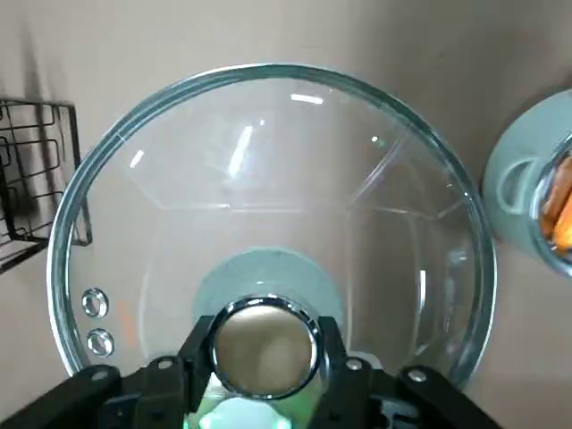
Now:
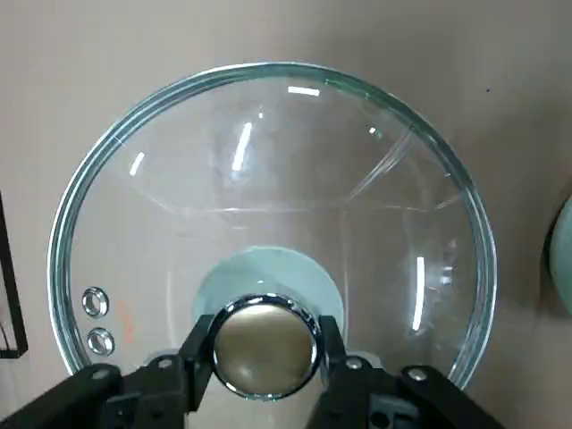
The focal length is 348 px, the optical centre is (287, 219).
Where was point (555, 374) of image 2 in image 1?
hidden
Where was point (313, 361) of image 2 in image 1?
moved
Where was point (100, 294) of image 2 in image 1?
moved
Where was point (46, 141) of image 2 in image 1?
[111, 80]
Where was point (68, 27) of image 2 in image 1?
out of view
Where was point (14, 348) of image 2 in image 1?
[81, 239]
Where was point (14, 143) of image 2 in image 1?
[88, 81]
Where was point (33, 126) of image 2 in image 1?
[102, 68]
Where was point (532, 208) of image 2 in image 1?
[473, 148]
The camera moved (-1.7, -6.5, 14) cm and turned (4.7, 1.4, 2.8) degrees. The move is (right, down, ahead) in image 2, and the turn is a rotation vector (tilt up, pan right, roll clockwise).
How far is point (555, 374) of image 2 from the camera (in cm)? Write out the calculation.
Match in image 1: hidden, so can't triangulate
Depth by eye ~ 44.9 cm
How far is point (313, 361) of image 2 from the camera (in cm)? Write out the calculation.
Match in image 1: it moved, so can't triangulate
Depth by eye ~ 13.1 cm
